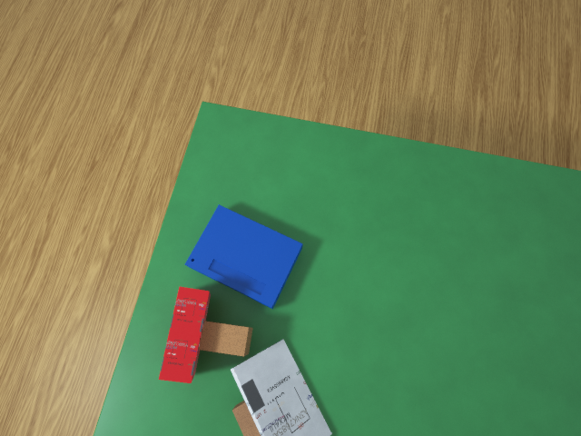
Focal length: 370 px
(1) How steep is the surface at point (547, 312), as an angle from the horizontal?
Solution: 0°
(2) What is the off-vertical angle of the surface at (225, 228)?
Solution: 90°
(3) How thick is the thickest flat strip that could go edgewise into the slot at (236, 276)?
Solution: 1.9 cm
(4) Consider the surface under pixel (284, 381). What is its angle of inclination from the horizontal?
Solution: 35°
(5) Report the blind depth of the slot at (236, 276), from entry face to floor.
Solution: 0.3 cm
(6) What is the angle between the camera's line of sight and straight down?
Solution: 17°
